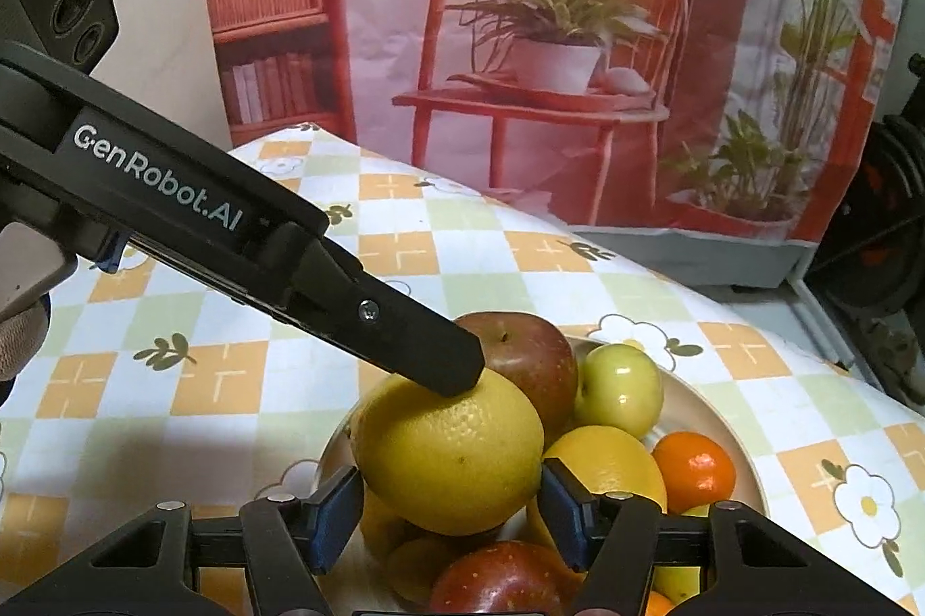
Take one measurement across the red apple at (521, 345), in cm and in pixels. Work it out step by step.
Real size ≈ 5.5 cm
Endpoints: (494, 311), (572, 410)
Size in the image = √((572 - 494)² + (410 - 311)²) = 126 px
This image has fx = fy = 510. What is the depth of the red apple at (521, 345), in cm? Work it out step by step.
Depth = focal length × real size / size in the image = 510 × 5.5 / 126 = 22.3 cm
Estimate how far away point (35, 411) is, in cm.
24.7
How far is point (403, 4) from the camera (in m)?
0.600
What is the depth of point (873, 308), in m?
0.864
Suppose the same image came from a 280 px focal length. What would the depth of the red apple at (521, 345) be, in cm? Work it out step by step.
Depth = focal length × real size / size in the image = 280 × 5.5 / 126 = 12.2 cm
